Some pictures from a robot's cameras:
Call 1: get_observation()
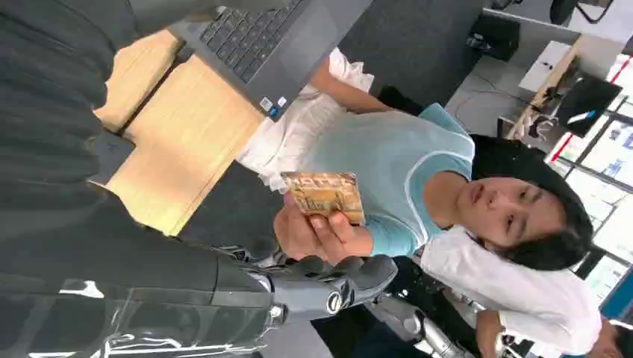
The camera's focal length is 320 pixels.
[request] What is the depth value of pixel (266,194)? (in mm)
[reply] 1803 millimeters
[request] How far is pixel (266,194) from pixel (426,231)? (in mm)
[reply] 1176 millimeters
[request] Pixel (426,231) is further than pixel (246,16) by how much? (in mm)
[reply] 320 millimeters
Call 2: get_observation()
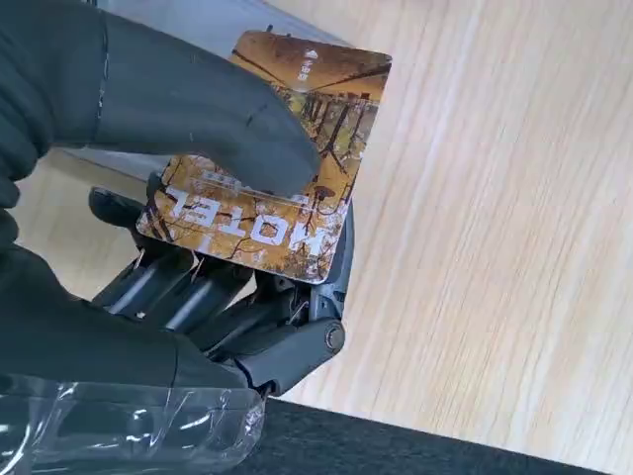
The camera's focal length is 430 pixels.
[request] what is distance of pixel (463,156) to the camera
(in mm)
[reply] 232 millimeters
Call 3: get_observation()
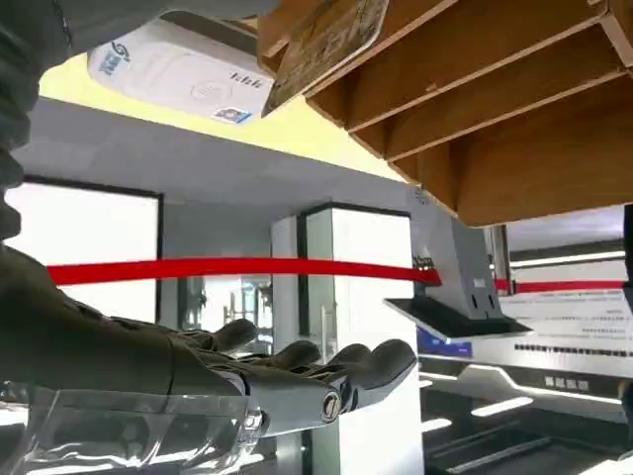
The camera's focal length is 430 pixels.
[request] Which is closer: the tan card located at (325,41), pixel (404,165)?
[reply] the tan card located at (325,41)
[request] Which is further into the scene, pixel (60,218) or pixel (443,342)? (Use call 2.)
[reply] pixel (443,342)
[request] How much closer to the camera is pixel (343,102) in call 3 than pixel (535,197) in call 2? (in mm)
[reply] 49 millimeters
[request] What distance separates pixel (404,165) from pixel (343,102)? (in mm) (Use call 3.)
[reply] 48 millimeters
